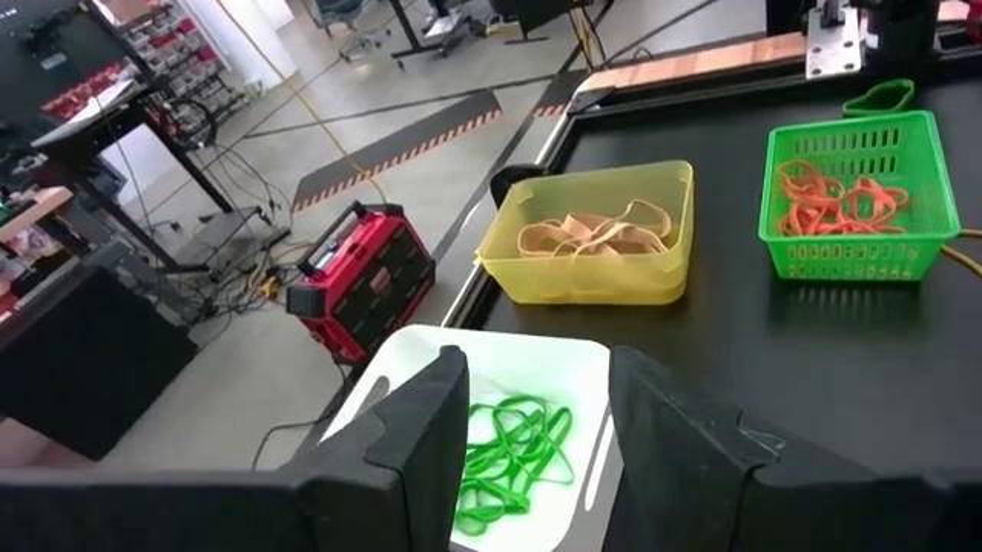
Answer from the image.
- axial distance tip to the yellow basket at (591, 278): 31.2 centimetres
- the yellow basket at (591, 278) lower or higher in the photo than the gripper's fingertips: higher
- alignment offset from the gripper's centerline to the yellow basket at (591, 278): right 7.2 centimetres, down 9.0 centimetres
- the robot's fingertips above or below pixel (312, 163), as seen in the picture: below
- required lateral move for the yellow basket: right
